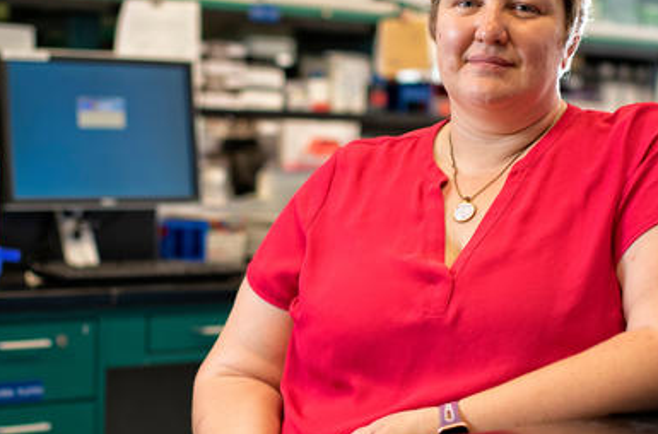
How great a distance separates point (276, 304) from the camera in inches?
68.6

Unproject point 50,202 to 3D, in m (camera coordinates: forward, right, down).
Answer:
(3.16, -0.69, -0.04)

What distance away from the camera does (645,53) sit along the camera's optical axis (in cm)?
538

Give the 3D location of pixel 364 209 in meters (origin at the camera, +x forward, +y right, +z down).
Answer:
(1.69, 0.05, -0.01)

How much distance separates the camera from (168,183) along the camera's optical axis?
336cm

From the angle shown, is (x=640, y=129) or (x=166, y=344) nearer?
(x=640, y=129)

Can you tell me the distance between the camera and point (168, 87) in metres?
3.39

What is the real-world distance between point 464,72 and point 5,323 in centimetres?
140

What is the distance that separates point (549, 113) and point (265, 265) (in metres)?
0.43

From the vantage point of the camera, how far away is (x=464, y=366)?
5.01ft

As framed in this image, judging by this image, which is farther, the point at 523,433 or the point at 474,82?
the point at 474,82

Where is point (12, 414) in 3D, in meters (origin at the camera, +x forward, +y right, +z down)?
(2.73, -0.68, 0.42)

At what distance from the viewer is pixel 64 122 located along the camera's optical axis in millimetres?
3211

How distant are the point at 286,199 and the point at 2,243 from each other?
45.4 inches

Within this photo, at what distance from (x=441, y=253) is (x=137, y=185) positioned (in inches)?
71.9

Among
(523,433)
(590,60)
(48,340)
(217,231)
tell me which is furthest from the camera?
(590,60)

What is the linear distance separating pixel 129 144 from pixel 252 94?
0.96 m

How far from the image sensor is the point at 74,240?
127 inches

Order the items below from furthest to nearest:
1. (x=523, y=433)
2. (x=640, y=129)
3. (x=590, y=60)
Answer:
(x=590, y=60), (x=640, y=129), (x=523, y=433)

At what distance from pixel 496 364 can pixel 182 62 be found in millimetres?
2064

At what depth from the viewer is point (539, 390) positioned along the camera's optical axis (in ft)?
4.72

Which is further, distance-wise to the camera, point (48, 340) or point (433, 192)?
point (48, 340)

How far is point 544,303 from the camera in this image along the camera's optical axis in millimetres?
1528
